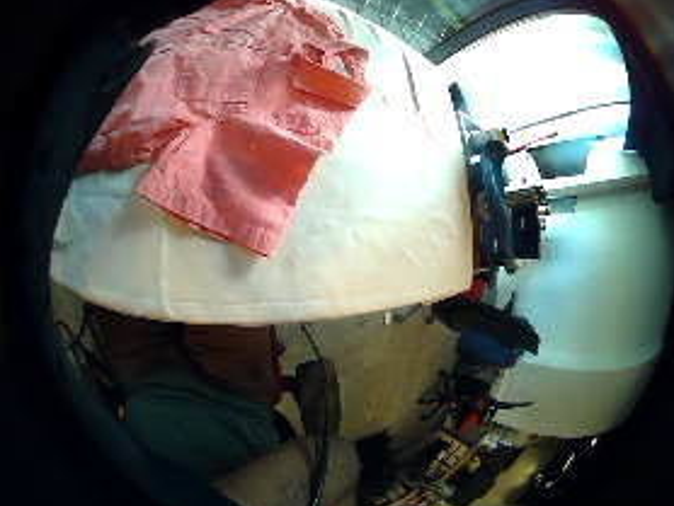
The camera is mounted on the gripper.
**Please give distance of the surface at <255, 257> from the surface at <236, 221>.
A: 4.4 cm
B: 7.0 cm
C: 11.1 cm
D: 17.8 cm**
A

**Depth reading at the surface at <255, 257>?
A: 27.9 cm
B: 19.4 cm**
B

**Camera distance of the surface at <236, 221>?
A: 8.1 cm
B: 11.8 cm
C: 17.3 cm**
C

